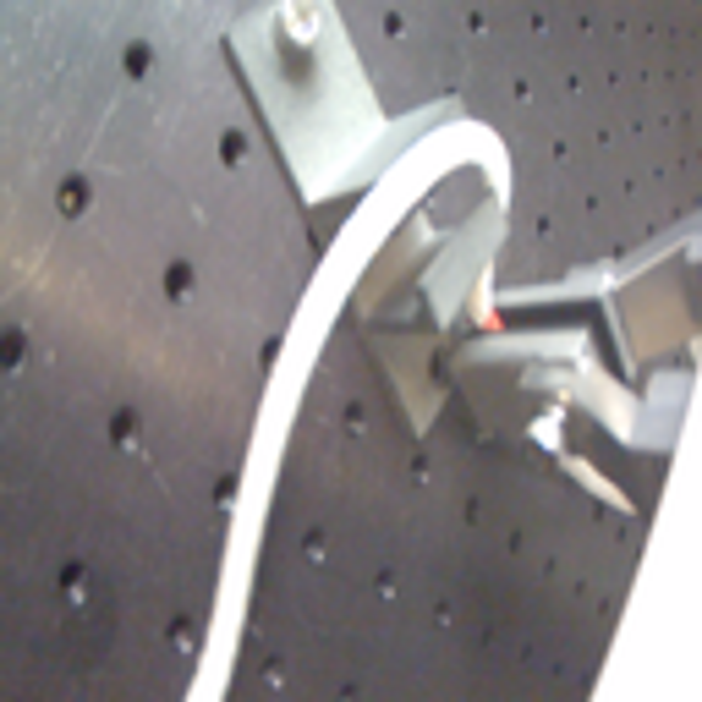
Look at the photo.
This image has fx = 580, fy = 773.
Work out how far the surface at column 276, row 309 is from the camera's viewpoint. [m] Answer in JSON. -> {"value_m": 0.120}
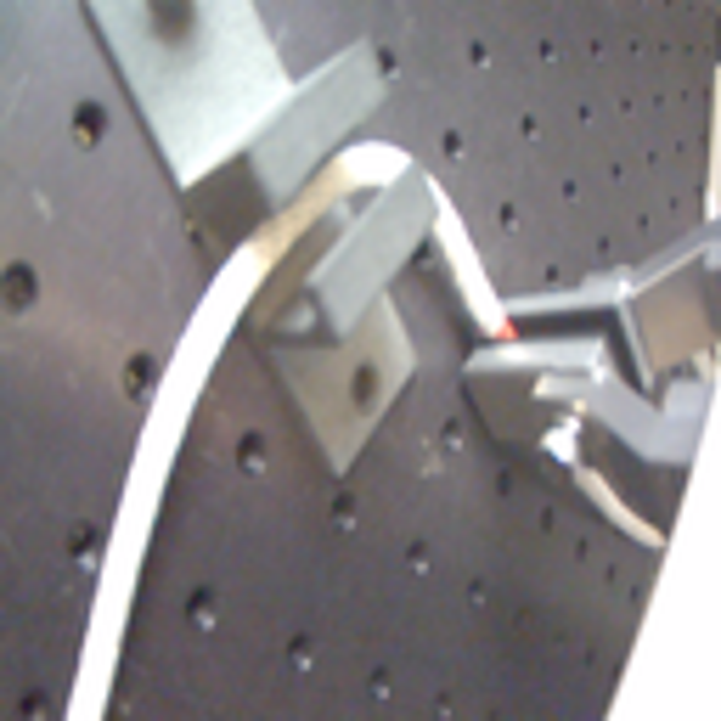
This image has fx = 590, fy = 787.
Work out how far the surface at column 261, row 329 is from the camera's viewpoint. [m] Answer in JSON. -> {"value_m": 0.106}
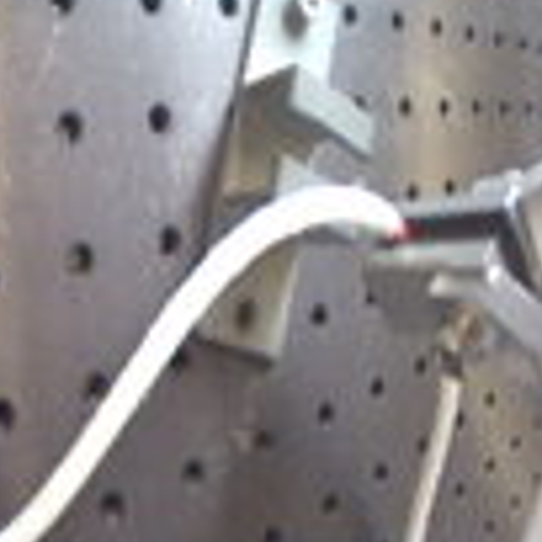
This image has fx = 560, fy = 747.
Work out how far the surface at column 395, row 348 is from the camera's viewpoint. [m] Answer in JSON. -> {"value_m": 0.192}
